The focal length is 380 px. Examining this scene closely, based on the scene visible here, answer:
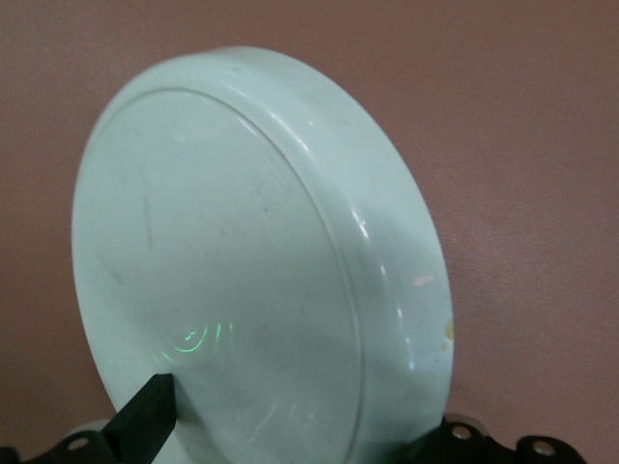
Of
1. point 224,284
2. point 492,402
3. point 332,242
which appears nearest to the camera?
point 332,242

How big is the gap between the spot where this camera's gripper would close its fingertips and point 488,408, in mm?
100

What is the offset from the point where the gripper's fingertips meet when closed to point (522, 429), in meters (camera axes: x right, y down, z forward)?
(0.112, 0.031, 0.015)

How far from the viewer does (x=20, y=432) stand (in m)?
0.200

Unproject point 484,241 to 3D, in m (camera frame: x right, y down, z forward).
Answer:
(0.085, 0.002, 0.185)

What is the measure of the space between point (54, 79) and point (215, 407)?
0.202 m

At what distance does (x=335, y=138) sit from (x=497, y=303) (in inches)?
5.30

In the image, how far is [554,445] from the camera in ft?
0.307

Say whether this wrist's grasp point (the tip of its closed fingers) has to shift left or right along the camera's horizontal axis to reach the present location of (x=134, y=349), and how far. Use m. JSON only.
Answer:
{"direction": "left", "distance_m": 0.061}

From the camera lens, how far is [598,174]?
0.598ft

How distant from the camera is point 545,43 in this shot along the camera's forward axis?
0.188 metres

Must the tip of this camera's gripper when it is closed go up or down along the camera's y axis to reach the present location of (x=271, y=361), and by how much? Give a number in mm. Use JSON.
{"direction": "up", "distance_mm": 25}

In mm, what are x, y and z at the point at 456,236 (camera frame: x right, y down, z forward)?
(72, 0, 187)

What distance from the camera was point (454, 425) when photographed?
0.345ft

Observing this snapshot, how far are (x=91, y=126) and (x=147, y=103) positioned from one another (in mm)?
117

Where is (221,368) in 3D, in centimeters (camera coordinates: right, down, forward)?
(-3.0, 4.4, 12.4)

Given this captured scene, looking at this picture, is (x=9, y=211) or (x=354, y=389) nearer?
(x=354, y=389)

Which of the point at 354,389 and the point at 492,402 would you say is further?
the point at 492,402

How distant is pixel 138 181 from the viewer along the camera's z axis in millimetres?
126

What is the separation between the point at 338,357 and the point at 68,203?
0.184 metres

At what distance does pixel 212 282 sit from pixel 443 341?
0.070 metres

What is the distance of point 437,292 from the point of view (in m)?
0.100

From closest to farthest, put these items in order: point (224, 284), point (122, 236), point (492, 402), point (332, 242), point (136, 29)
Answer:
point (332, 242), point (224, 284), point (122, 236), point (492, 402), point (136, 29)

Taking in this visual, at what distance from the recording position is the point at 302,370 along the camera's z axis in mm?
106

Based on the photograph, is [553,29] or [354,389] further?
[553,29]

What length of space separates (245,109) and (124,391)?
0.434ft

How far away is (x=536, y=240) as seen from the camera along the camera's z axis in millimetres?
183
